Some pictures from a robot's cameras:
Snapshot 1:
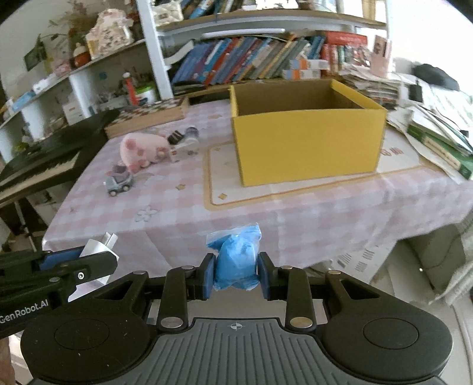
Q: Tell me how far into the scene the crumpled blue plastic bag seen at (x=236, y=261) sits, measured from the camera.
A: 0.134 m
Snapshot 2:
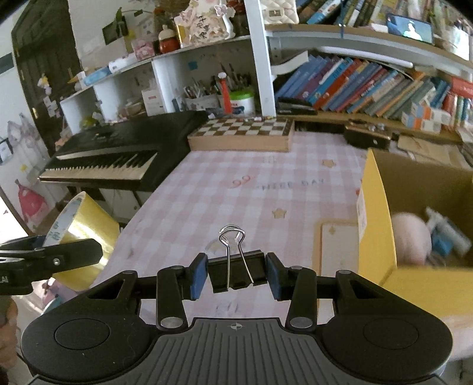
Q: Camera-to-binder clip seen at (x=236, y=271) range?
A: 0.125 m
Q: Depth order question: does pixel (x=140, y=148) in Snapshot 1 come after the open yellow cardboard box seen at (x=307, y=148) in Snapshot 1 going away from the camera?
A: yep
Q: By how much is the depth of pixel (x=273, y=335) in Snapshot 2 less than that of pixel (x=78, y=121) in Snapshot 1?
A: 0.693 m
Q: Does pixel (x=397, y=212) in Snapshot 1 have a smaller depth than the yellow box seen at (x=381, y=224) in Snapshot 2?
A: nope
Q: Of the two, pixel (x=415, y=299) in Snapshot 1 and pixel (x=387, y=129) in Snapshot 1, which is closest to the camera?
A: pixel (x=387, y=129) in Snapshot 1
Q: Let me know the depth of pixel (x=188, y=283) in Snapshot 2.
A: 0.094 m
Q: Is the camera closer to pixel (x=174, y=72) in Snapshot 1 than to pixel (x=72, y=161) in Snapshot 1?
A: nope
